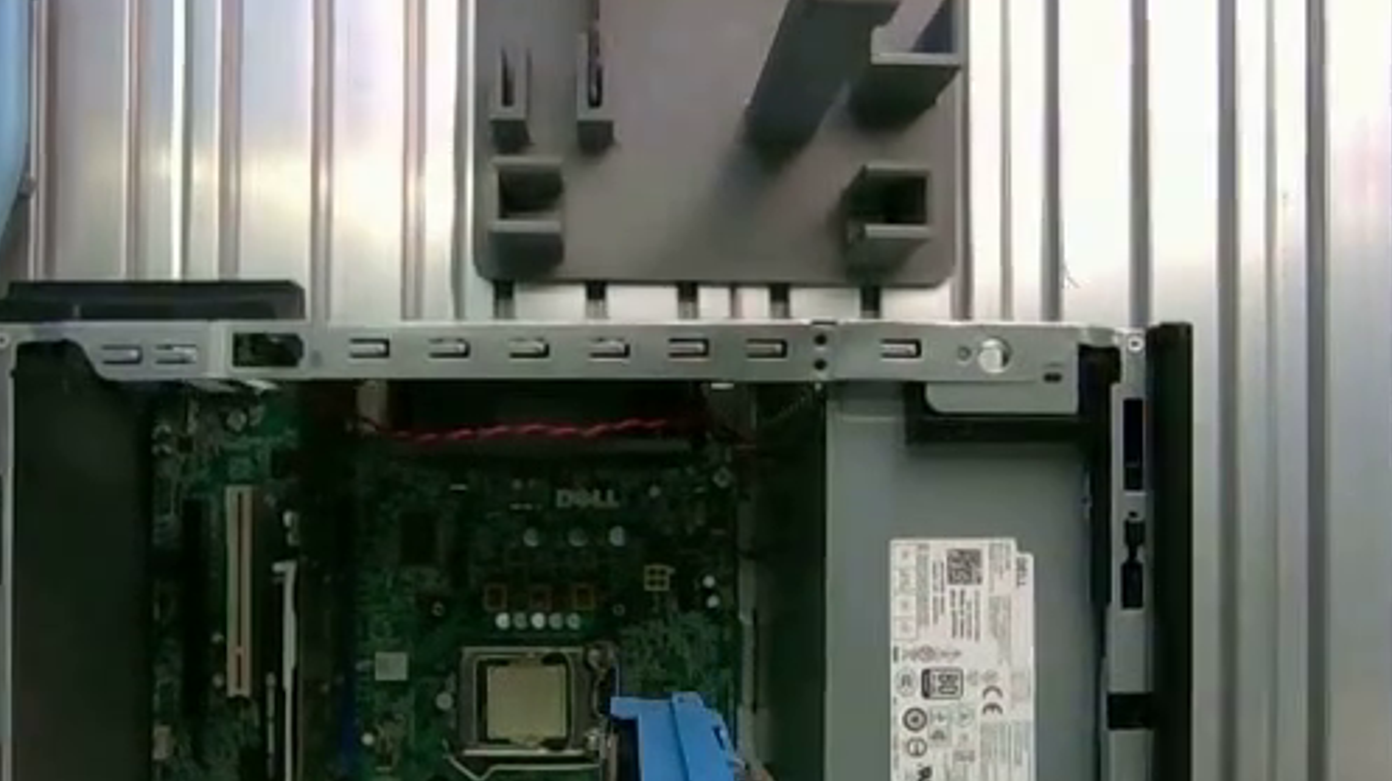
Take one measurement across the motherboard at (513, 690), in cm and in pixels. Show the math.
Real span ≈ 24.0 cm
Endpoints: (155, 684), (735, 695)
Apparent span = sqrt((735 - 155)^2 + (695 - 684)^2) = 580 px
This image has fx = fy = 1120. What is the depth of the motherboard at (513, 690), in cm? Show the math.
Distance from the camera = focal length * real span / apparent span = 1120 * 24.0 / 580 = 46.3 cm
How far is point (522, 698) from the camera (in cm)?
45.7
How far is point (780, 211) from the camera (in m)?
0.474
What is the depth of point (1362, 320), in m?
0.485
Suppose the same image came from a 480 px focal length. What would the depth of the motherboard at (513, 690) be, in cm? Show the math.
Distance from the camera = focal length * real span / apparent span = 480 * 24.0 / 580 = 19.9 cm
